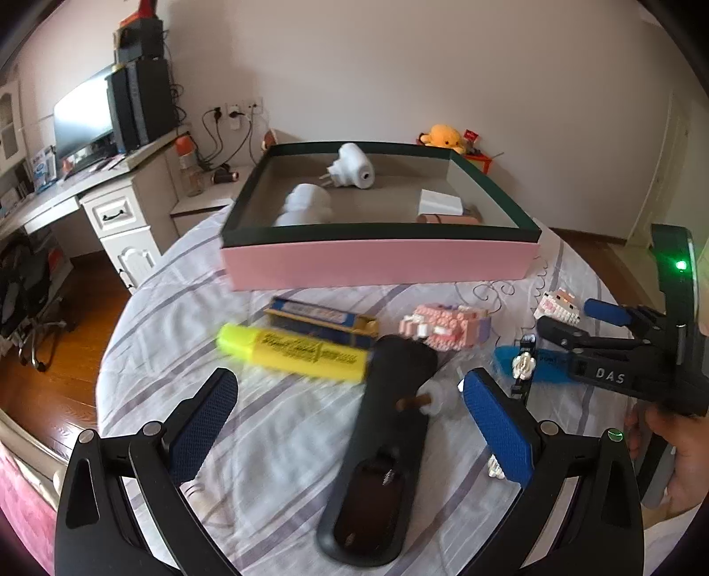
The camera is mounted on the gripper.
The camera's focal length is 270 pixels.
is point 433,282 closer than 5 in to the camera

no

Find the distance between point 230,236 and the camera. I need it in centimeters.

18.5

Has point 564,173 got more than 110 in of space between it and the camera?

no

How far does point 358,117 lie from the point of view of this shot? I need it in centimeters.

106.1

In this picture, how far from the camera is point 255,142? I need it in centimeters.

108.1

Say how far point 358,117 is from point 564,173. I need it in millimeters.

1417

